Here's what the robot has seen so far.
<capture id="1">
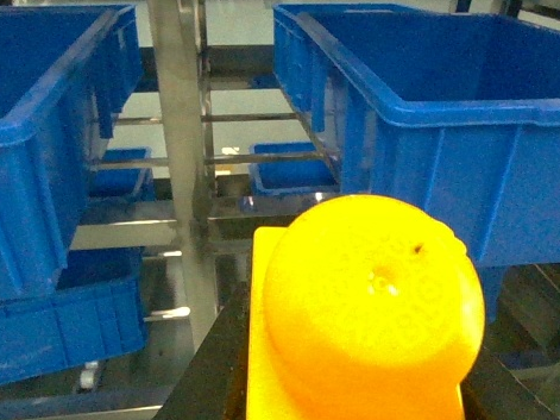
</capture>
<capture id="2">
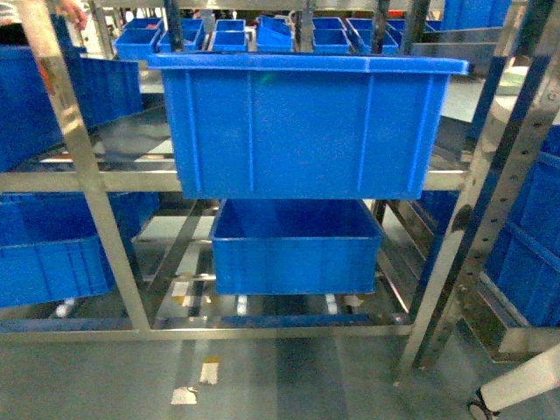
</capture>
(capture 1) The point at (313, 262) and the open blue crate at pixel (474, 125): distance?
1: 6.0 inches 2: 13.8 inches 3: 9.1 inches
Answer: 2
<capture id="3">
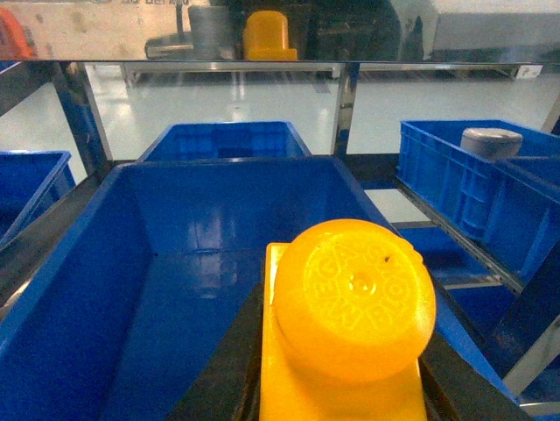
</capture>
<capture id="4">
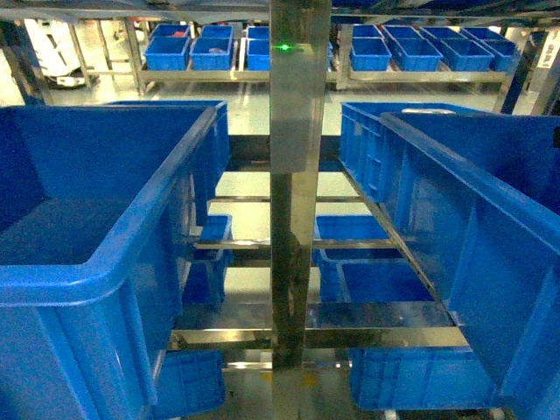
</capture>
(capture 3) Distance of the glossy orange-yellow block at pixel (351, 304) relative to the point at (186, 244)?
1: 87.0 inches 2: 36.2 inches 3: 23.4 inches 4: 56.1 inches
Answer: 3
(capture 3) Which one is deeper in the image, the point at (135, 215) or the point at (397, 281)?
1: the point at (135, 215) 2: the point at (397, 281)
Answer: 1
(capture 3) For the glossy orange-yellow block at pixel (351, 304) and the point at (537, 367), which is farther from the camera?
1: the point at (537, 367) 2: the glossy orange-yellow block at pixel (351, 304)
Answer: 1
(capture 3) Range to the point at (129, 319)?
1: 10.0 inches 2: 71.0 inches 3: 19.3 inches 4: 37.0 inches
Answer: 3
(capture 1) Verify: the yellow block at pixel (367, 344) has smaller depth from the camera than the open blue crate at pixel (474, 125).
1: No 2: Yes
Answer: 2
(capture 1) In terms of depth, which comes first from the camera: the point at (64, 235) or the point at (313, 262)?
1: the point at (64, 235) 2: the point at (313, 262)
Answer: 2
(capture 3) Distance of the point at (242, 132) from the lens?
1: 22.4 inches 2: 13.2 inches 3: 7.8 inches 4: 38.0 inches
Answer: 4
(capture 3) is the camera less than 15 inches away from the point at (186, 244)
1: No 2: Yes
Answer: 1
